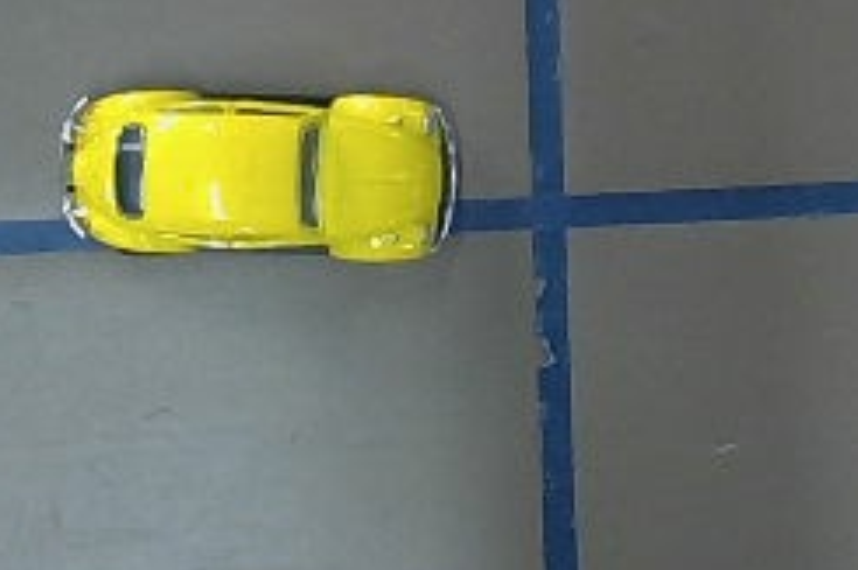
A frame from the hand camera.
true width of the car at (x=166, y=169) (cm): 4.1
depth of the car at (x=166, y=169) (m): 0.447
